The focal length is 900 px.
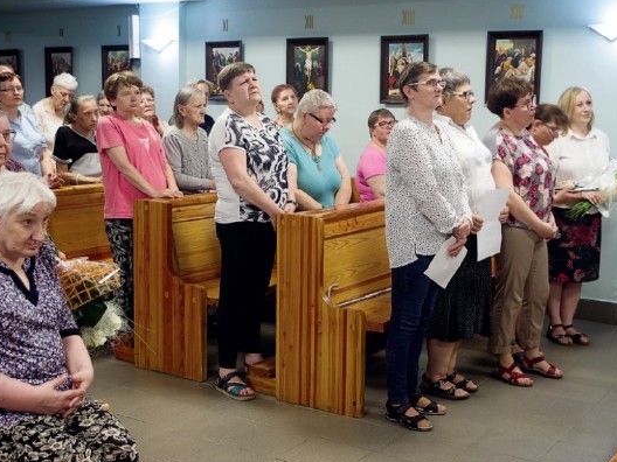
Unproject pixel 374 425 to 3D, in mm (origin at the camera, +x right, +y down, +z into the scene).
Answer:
(323, 951, 4385)

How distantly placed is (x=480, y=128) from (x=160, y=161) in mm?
2918

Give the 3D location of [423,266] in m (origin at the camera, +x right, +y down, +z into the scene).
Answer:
(0.53, 0.16, 4.12)

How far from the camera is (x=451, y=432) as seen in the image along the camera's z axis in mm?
4321

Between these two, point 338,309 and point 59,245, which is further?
point 59,245

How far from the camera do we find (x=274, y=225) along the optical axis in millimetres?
4607

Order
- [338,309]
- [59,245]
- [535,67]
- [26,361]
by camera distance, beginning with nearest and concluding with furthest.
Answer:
[26,361], [338,309], [59,245], [535,67]

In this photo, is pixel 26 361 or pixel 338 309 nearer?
pixel 26 361

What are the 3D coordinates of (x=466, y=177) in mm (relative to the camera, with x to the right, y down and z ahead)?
(805, -270, 4569)

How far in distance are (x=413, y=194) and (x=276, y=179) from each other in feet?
2.89

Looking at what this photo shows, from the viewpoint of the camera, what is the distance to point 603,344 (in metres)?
6.06

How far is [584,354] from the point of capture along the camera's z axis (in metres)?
5.81

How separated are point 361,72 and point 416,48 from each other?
595mm

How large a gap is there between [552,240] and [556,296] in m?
0.38

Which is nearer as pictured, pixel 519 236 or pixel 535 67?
pixel 519 236

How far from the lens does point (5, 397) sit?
2686 millimetres

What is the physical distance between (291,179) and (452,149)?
108 cm

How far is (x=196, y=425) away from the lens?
173 inches

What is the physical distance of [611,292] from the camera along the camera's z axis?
6711mm

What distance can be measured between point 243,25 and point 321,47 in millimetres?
969

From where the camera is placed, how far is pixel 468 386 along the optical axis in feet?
16.2

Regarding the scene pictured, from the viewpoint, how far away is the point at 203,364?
503 cm

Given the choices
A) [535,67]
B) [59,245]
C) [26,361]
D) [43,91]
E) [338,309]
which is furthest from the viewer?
[43,91]
